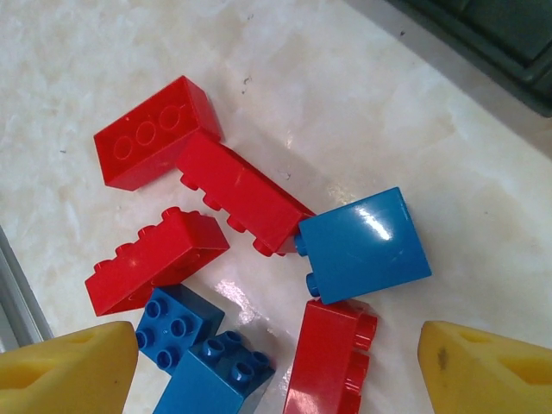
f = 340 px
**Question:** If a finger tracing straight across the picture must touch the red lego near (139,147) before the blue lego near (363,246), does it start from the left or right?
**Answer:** left

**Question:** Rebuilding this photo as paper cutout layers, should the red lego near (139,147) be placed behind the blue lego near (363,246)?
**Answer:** yes

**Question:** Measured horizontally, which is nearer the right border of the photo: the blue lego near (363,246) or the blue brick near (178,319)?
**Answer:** the blue lego

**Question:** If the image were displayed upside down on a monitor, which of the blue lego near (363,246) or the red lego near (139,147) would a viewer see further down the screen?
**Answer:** the red lego

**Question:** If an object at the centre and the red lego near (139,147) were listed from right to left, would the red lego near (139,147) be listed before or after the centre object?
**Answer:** after

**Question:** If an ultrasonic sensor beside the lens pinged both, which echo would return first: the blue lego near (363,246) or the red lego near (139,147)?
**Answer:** the blue lego

